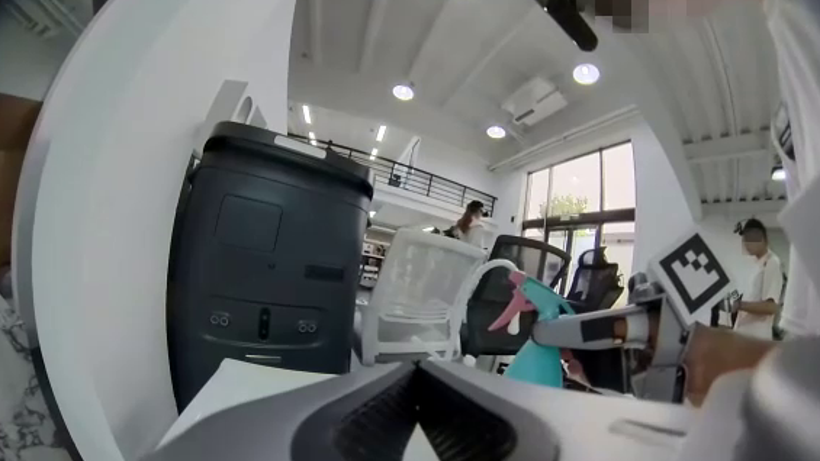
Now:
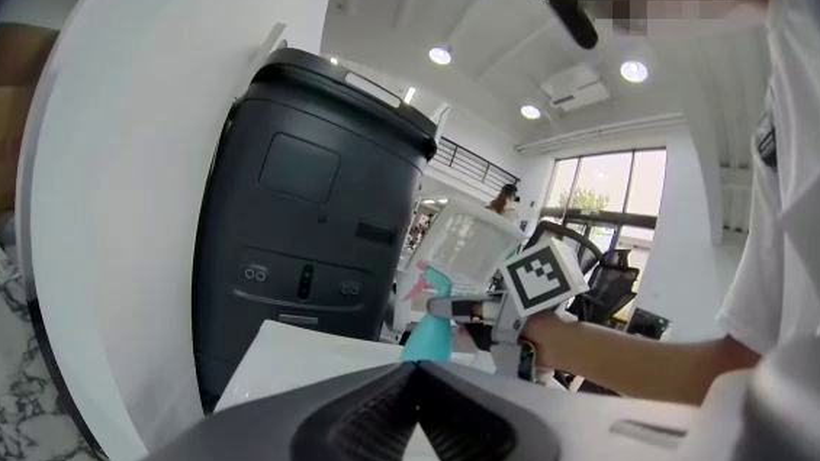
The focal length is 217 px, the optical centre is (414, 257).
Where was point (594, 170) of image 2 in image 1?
[567, 175]
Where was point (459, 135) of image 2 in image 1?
[432, 165]
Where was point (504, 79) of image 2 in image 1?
[466, 105]
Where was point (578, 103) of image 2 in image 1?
[539, 116]
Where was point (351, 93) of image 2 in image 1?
[286, 153]
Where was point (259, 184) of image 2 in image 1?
[215, 241]
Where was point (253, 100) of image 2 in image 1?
[205, 168]
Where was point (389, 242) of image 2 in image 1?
[340, 280]
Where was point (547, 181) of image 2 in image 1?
[524, 195]
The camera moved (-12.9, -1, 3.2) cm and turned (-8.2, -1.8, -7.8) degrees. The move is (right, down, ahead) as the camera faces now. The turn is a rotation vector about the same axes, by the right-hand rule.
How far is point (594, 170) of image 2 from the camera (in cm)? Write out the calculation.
In image 1: (567, 175)
Lens distortion: too large to triangulate
Estimated depth ≈ 467.0 cm
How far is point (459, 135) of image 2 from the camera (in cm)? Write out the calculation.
In image 1: (432, 165)
Lens distortion: too large to triangulate
Estimated depth ≈ 584.5 cm
